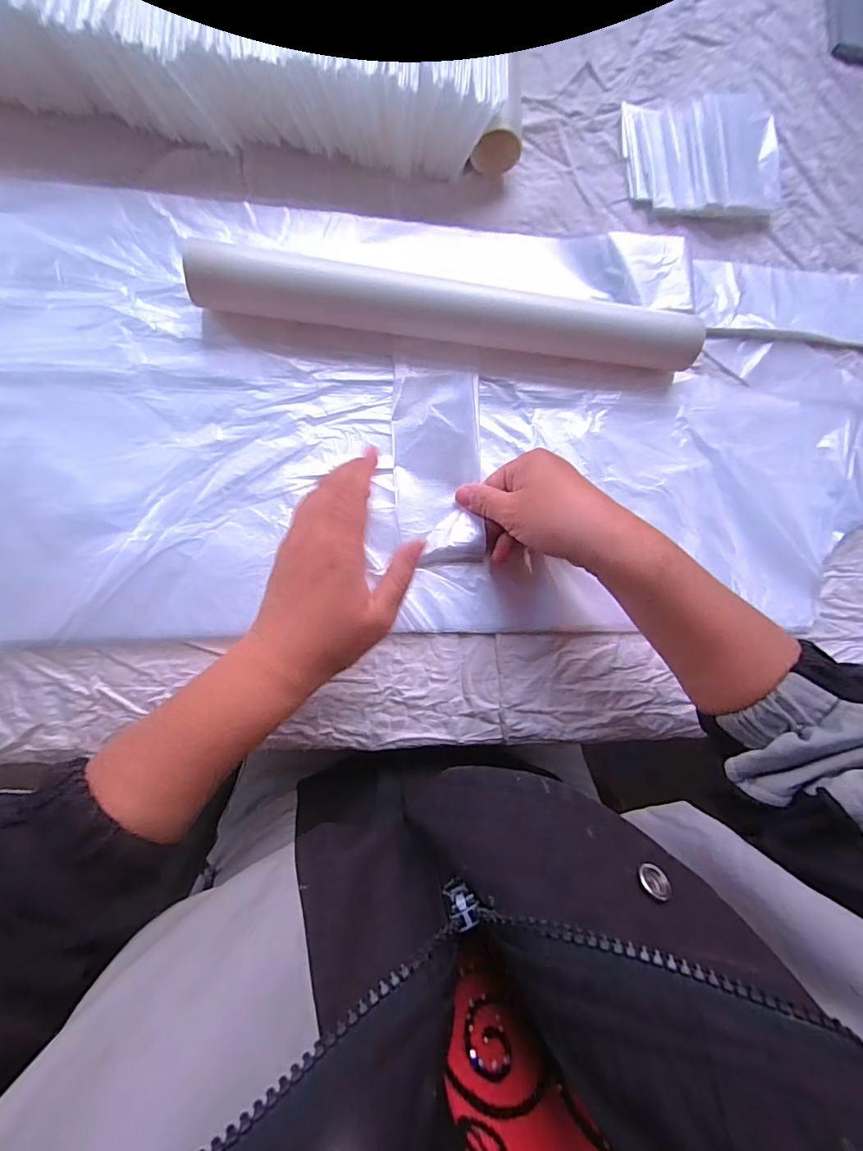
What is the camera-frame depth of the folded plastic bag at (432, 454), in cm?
33.8
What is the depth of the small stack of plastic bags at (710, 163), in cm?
39.3
